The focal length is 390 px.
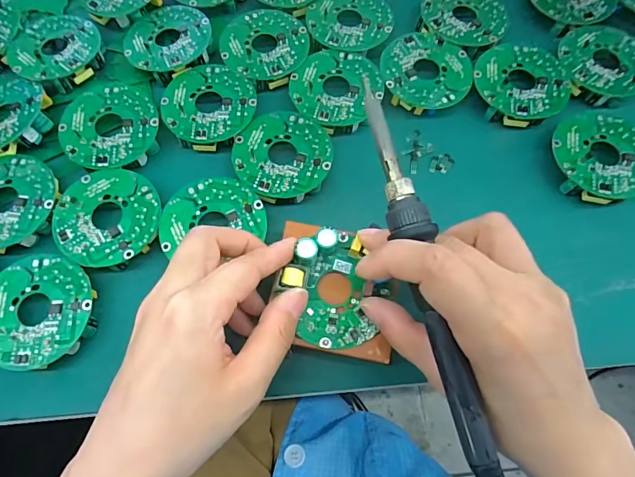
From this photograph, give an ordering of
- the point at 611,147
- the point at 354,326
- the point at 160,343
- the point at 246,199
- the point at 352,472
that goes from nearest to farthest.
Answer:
the point at 160,343 → the point at 354,326 → the point at 246,199 → the point at 611,147 → the point at 352,472

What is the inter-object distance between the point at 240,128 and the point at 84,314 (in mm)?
151

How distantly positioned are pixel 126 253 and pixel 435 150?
217 millimetres

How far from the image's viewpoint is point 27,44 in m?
0.271

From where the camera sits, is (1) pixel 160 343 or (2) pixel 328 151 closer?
(1) pixel 160 343

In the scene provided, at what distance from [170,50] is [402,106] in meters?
0.173

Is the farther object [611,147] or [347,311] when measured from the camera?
[611,147]

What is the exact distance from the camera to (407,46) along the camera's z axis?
29.4cm

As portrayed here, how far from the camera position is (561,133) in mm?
279

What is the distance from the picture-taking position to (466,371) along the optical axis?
0.174m

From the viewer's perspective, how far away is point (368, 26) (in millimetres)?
298

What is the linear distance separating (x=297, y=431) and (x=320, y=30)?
0.352m

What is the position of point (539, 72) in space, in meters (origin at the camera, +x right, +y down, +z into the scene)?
(0.156, -0.117, 0.292)

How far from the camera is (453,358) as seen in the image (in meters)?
0.175

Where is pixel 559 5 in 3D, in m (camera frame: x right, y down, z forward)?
(0.183, -0.177, 0.315)

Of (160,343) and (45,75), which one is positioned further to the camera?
(45,75)

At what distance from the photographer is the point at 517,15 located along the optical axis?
1.048 feet

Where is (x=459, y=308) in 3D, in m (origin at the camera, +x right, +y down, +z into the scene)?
(0.056, 0.028, 0.161)

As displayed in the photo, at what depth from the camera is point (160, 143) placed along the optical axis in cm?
27.0

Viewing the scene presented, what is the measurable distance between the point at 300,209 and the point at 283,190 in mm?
21

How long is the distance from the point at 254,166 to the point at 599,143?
0.230 meters

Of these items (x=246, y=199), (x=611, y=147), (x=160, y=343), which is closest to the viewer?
(x=160, y=343)

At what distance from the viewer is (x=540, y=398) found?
0.166 meters
